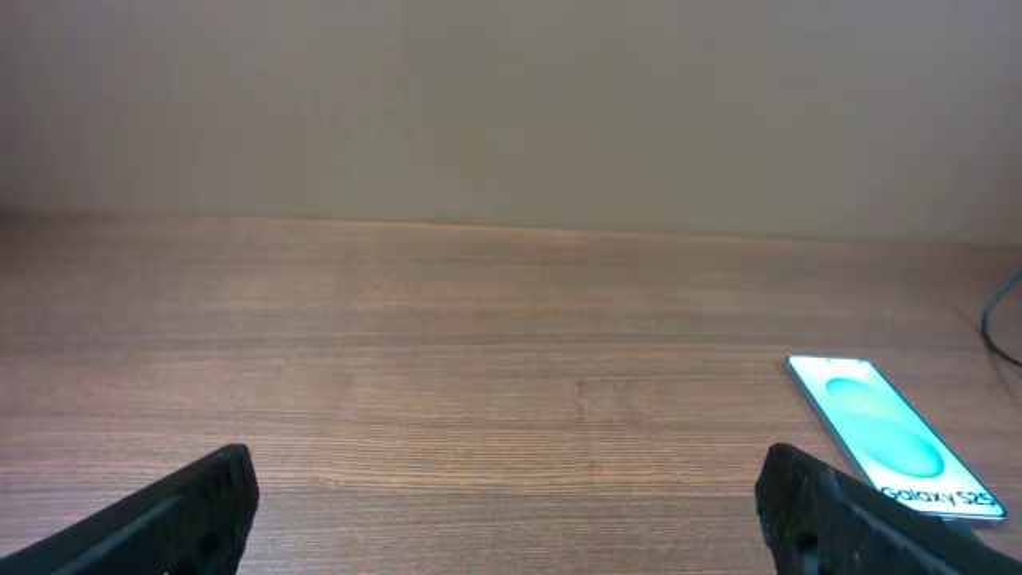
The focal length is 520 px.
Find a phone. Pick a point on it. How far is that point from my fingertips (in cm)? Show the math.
Where the fingertips would meet: at (507, 472), depth ≈ 9.5 cm
Phone: at (911, 465), depth ≈ 32.4 cm
Ahead = object depth − fingertip depth = 32.4 − 9.5 = 22.9 cm
Right of the fingertips ≈ 25.3 cm
Down from the fingertips ≈ 7.8 cm
Total distance = √(ahead² + right² + down²) = √(22.9² + 25.3² + 7.8²) = 35.0 cm
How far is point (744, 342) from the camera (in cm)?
44.5
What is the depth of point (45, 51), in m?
0.52
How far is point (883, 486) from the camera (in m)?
0.31
